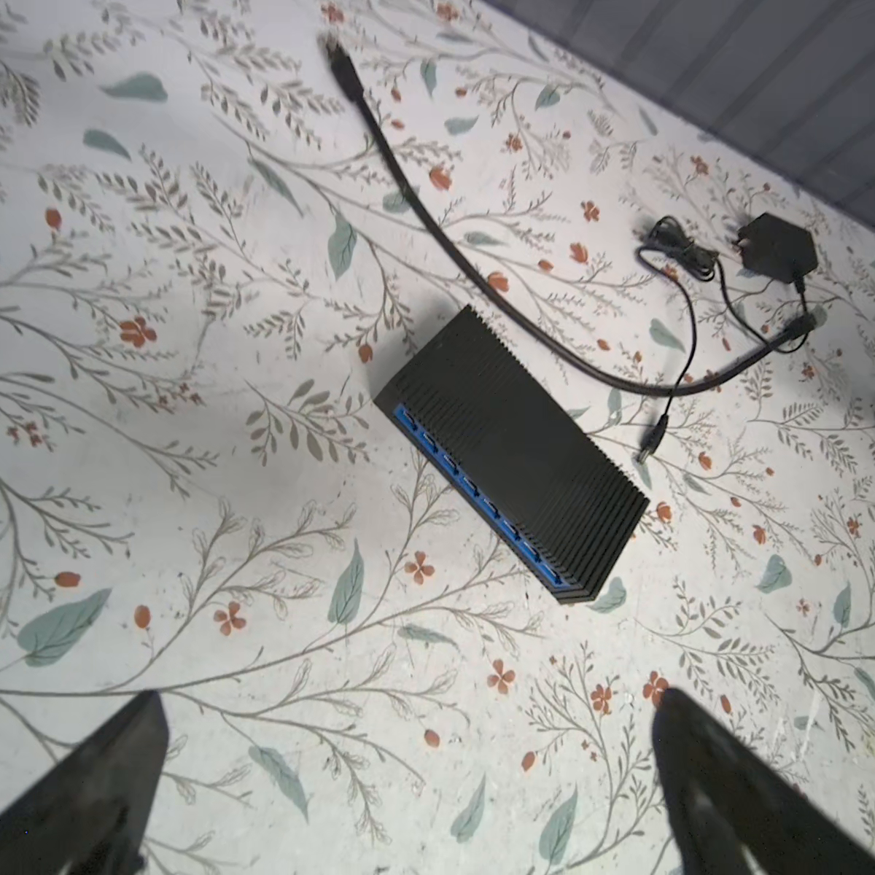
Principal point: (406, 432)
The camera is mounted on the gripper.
Prompt: Tell me the coordinates of the switch in the camera's frame of reference, where the axes are x right, y down, z forward, in mm.
Response: (52, 9, 244)

